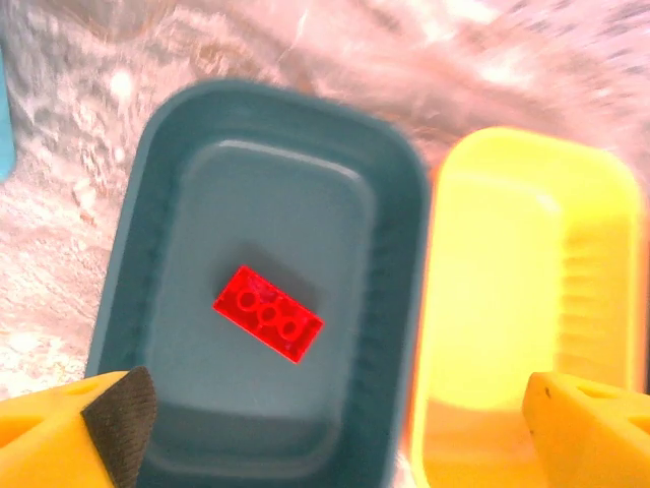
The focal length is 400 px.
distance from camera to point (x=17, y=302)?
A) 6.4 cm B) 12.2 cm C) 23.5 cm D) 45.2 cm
C) 23.5 cm

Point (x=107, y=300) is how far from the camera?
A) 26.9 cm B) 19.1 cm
B) 19.1 cm

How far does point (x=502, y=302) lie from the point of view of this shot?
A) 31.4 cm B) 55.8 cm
A) 31.4 cm

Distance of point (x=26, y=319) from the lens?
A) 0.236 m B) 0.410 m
A) 0.236 m

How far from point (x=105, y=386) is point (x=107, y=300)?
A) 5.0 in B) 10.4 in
A) 5.0 in

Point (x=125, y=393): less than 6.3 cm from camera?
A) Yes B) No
B) No

